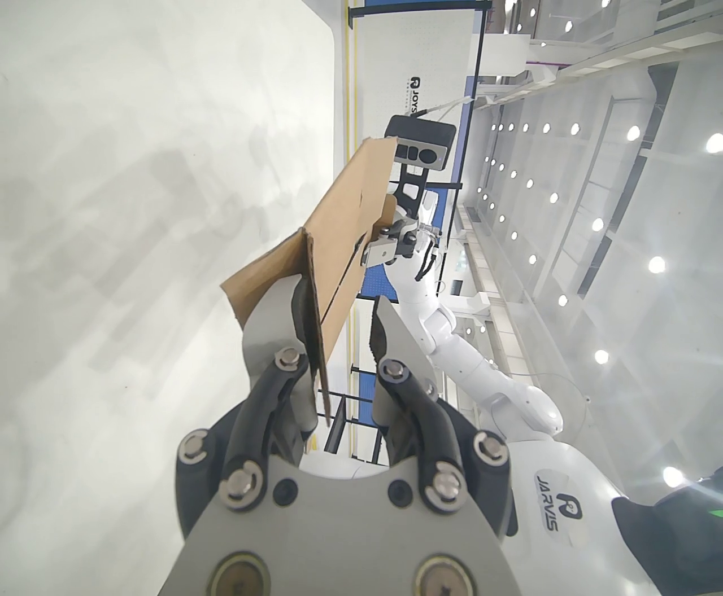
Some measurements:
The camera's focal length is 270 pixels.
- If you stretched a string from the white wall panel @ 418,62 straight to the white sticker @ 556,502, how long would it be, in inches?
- approx. 118.1 inches
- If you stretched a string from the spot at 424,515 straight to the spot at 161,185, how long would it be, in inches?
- approx. 10.6 inches
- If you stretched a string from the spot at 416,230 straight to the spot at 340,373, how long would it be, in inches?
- approx. 136.4 inches
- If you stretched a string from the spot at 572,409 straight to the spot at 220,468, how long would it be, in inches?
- approx. 216.2 inches
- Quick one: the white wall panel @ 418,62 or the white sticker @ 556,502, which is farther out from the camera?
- the white wall panel
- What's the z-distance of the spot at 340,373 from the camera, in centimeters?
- approx. 362.2 centimeters
